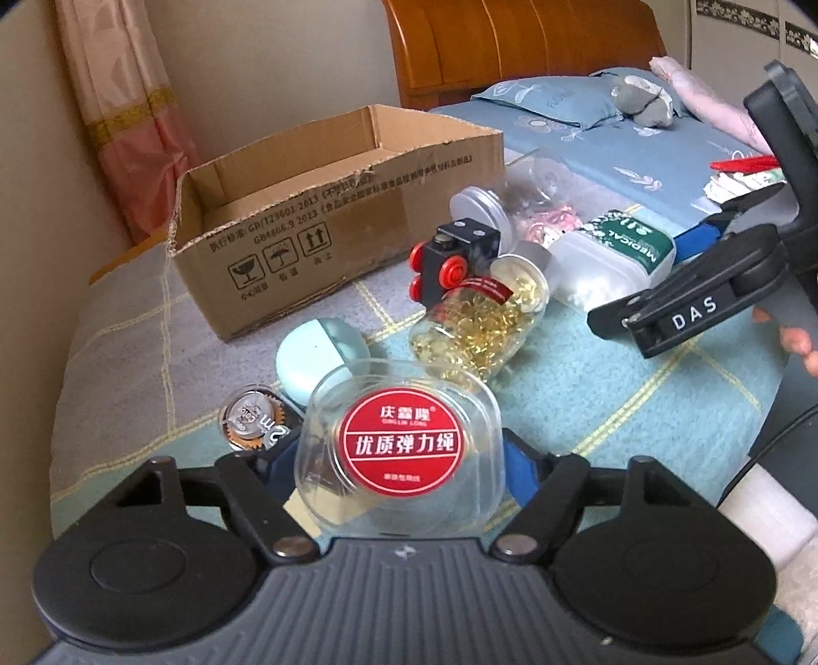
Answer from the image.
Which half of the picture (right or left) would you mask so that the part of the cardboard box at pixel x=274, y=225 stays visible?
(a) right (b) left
a
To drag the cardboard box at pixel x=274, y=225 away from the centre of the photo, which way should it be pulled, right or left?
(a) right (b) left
b
